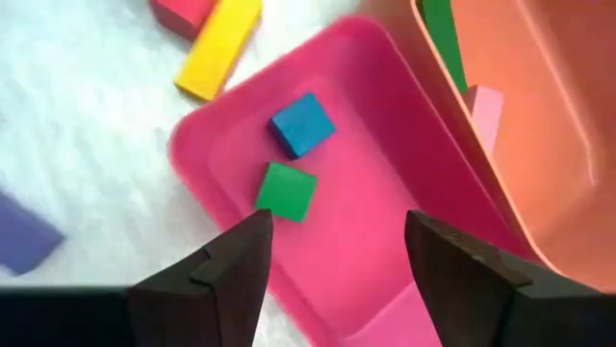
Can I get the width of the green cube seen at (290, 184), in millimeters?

31 millimeters.

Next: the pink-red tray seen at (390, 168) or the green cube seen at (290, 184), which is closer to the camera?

The green cube.

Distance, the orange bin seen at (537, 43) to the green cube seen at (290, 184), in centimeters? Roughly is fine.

25 centimeters.

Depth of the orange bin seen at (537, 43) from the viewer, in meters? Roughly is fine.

0.27 meters.

